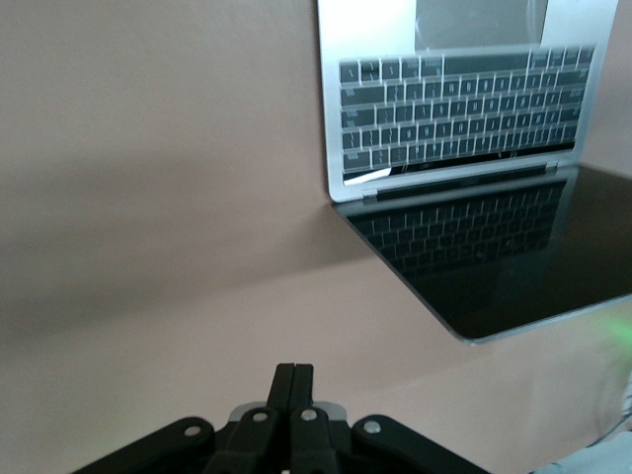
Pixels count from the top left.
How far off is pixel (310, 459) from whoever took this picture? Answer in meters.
0.090 meters or so.
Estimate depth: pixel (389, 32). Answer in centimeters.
Somewhere near 31.8 centimeters.
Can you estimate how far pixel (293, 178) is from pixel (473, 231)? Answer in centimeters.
Best guess: 16.0 centimeters.
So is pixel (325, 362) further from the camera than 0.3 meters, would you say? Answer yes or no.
yes
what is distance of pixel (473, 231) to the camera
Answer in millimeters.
Roughly 296 millimeters.
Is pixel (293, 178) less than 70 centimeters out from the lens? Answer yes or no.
yes
